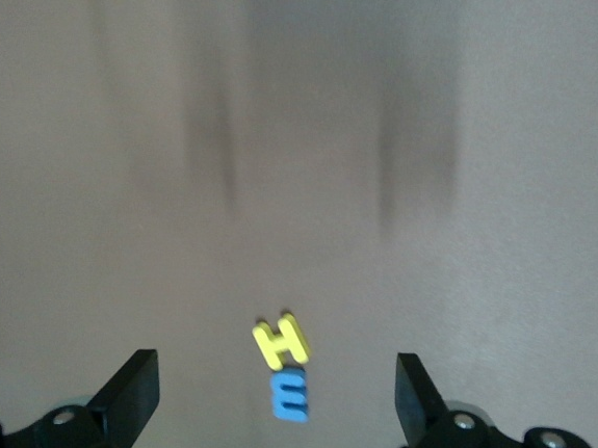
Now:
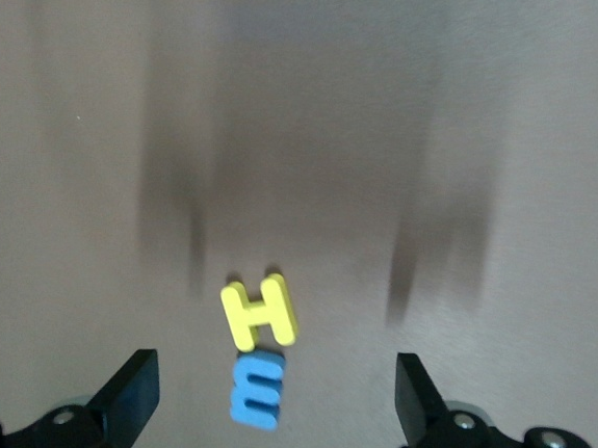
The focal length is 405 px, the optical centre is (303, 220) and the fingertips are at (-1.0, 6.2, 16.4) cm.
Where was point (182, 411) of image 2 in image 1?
[239, 413]
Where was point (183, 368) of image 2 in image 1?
[236, 385]
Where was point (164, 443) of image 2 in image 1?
[231, 438]
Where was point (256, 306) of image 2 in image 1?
[278, 338]
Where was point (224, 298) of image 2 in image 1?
[255, 334]
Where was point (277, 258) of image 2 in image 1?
[287, 303]
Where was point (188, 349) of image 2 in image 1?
[237, 371]
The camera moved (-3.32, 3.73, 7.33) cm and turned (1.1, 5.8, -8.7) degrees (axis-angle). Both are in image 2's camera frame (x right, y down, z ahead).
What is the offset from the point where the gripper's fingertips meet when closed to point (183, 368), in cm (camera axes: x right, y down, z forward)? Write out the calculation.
In image 1: (236, 385)
Lens distortion: small
Without the rotation = (236, 385) rotated by (-1.1, -5.8, 8.7) degrees = (167, 383)
Parallax in x = 167 - 183 = -16 px
Pixels from centre = 167 - 303 = -136 px
Depth = (focal length * move right - pixels from centre * move ahead) / parallax = (405 * (-3.32) - (-136) * 7.33) / (-16) = (-1344.6 - (-996.88)) / (-16) = -347.72 / (-16) = 21.7 cm
Right of the camera = (x - centre x) * depth / focal length = (183 - 303) * 21.7 / 405 = -6.4 cm
Down from the camera = (y - centre y) * depth / focal length = (368 - 220) * 21.7 / 405 = 7.9 cm
Offset = (right, down, depth) - fingertips = (-6.4, 7.9, 21.7) - (-1.0, 6.2, 16.4) = (-5.4, 1.7, 5.3) cm
If I closed now, would that point be between the fingertips? no
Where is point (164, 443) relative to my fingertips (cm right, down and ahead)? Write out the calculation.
In image 1: (231, 438)
Lens distortion: small
Without the rotation = (231, 438) rotated by (-1.1, -5.8, 8.7) degrees = (153, 437)
Parallax in x = 153 - 164 = -11 px
Pixels from centre = 153 - 303 = -150 px
Depth = (focal length * move right - pixels from centre * move ahead) / parallax = (405 * (-3.32) - (-150) * 7.33) / (-11) = (-1344.6 - (-1099.5)) / (-11) = -245.1 / (-11) = 22.3 cm
Right of the camera ≈ -7.8 cm
Down from the camera ≈ 12.5 cm
Offset = (right, down, depth) - fingertips = (-7.8, 12.5, 22.3) - (-1.0, 6.2, 16.4) = (-6.8, 6.3, 5.9) cm
If I closed now, would that point be between the fingertips? no
